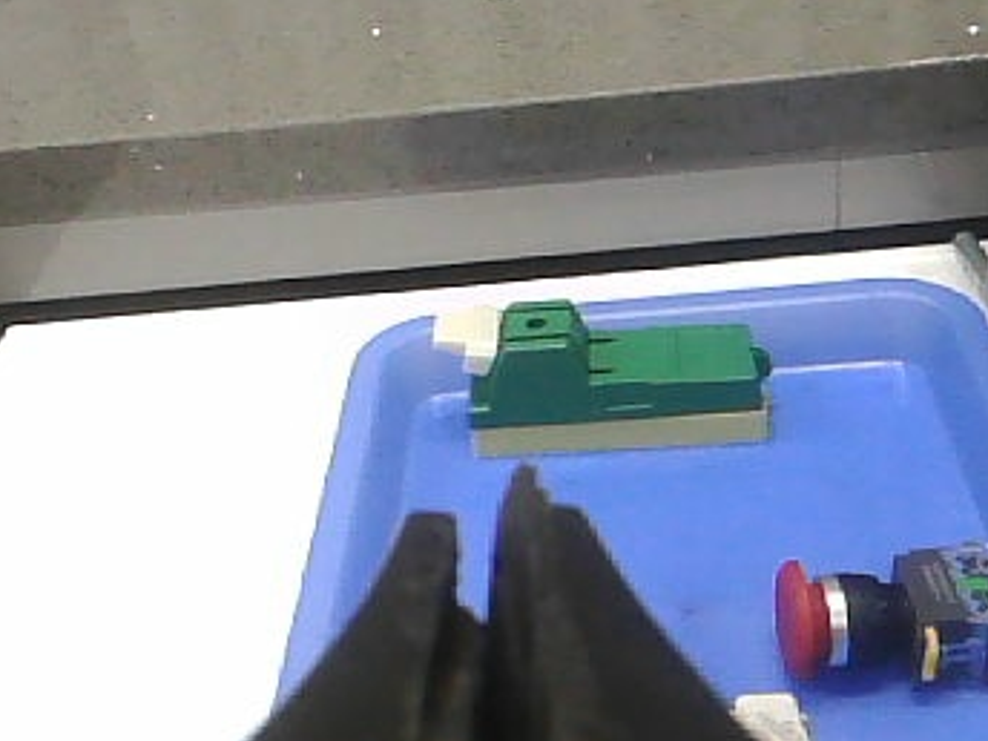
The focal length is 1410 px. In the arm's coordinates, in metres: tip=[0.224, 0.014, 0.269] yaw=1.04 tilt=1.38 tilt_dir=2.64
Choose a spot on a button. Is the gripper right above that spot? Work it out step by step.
Button: at (914, 616)
Going straight down, the gripper lands: below the picture
Gap right in the picture ~ 0.102 m
Gap up in the picture ~ 0.233 m
Picture right, in the arm's axes = (cos(yaw), sin(yaw)) = (cos(1.04), sin(1.04)) = (0.506, 0.862)
Picture up, in the arm's axes = (-sin(yaw), cos(yaw)) = (-0.862, 0.506)
Move = gap right * picture right + gap up * picture up = 0.102 * (0.506, 0.862) + 0.233 * (-0.862, 0.506) = (-0.149, 0.206) m
Target = tip + move = (0.224, 0.014) + (-0.149, 0.206) = (0.075, 0.220) m
Distance to move = sqrt((-0.149)**2 + 0.206**2) = 0.254 m
Lined up (within 0.02 m)? 0.254 >= 0.02, so no
